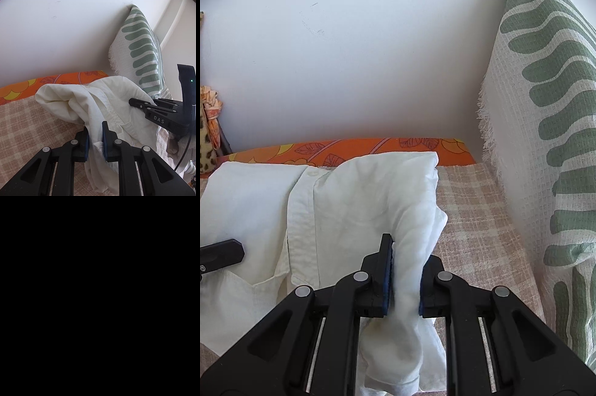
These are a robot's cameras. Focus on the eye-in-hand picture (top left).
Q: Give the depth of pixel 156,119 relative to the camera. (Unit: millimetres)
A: 120 mm.
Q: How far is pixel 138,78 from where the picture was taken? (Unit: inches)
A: 15.7 in.
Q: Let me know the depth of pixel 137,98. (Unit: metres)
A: 0.175 m.
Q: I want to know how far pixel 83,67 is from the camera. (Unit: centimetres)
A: 40.6 cm.
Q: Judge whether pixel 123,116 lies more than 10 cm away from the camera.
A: Yes.
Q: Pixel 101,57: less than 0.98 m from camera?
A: Yes.
